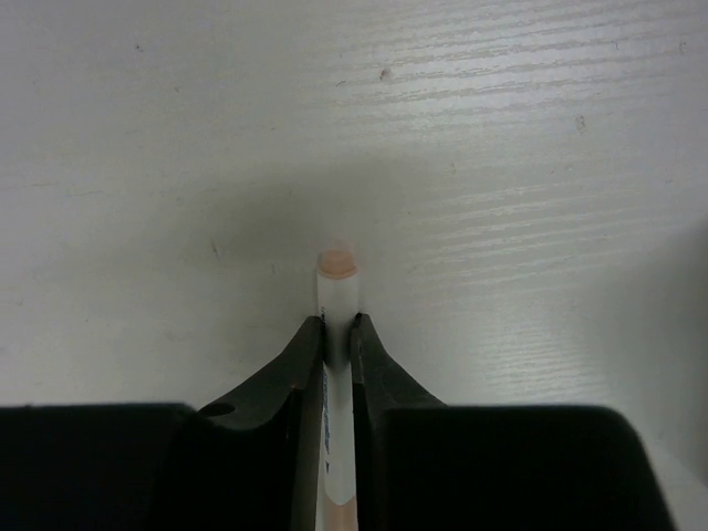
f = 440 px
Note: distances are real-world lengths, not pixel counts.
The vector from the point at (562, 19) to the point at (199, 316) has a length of 14.7 centimeters.
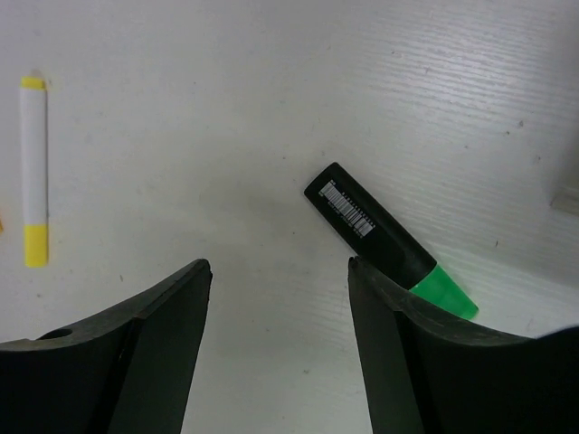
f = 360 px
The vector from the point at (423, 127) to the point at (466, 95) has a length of 2.4 centimeters.
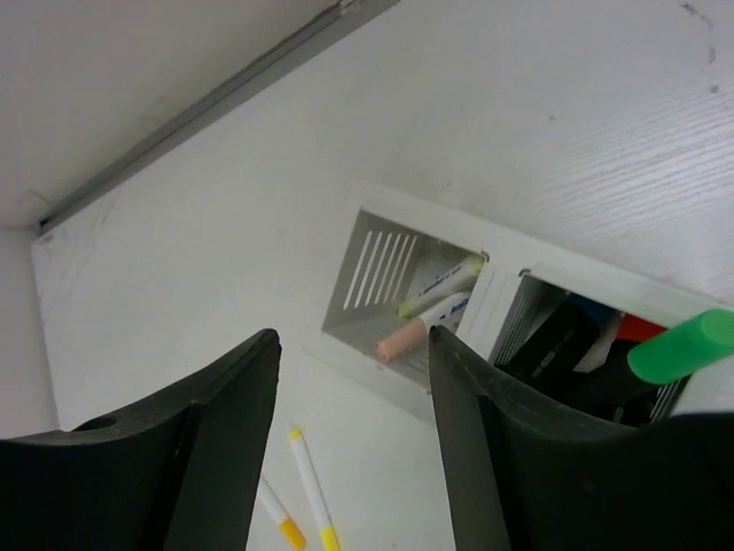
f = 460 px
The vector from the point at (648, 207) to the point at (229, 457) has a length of 29.7 centimeters.
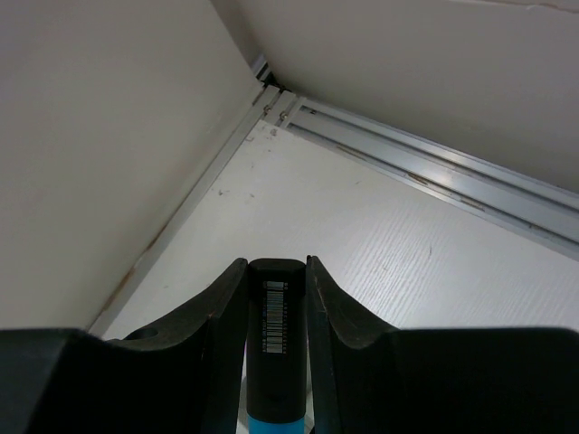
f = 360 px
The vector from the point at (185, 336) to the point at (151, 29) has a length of 37.5 centimeters.
